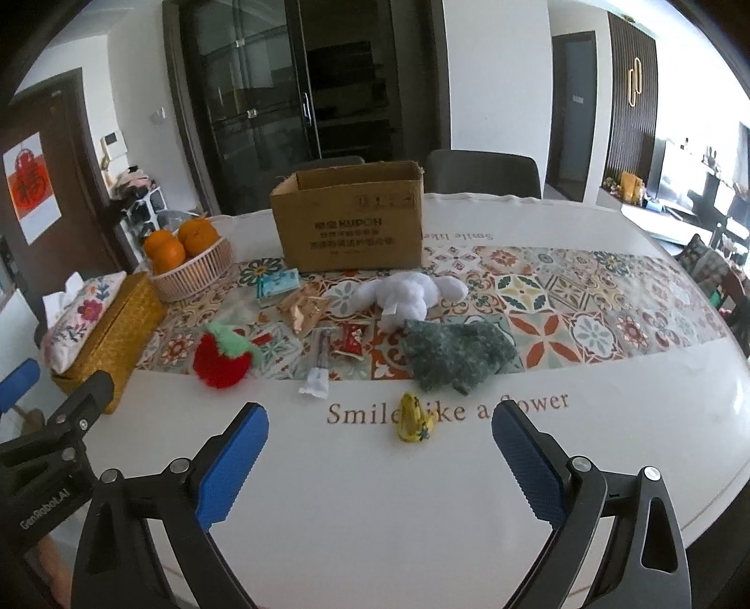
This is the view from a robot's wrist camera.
**Question:** How far is the red plush strawberry at (221, 361) from me, looking through this camera? Answer in a sentence.
**Answer:** The depth at the red plush strawberry at (221, 361) is 30.3 cm.

**Question:** Tell me the width of the small yellow wrapper at (413, 419) in the real world. Answer in a sentence.
**Answer:** The width of the small yellow wrapper at (413, 419) is 4.0 cm.

**Question:** Would you say the red candy at (349, 340) or the open cardboard box at (349, 223) is farther from the camera? Answer in a sentence.
**Answer:** Between the red candy at (349, 340) and the open cardboard box at (349, 223), the object deeper in the scene is the open cardboard box.

